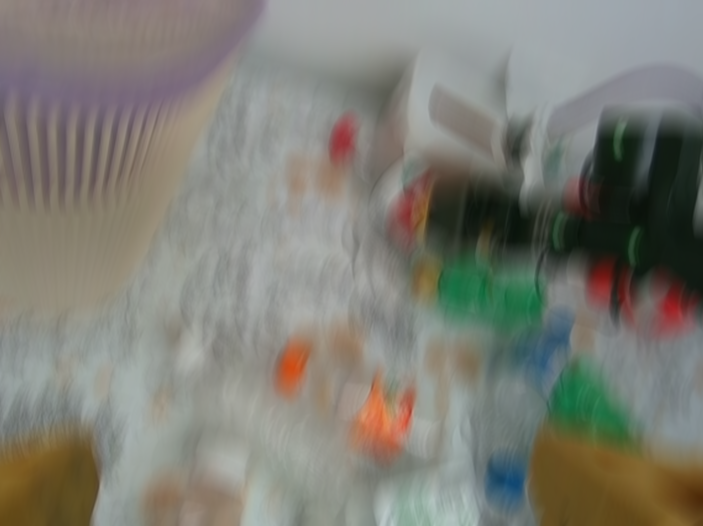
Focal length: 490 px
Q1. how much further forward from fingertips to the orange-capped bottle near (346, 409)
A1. About 24 centimeters

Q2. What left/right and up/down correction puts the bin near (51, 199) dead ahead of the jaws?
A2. Left by 11 centimeters / up by 1 centimeter

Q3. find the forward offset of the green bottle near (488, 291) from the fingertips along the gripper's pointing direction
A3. About 37 centimeters

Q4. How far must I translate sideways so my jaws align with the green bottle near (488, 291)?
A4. Right by 18 centimeters

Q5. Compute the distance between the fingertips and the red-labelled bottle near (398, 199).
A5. About 44 centimeters

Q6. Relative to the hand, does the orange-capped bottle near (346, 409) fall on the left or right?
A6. Right

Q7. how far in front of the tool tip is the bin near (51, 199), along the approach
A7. About 13 centimeters

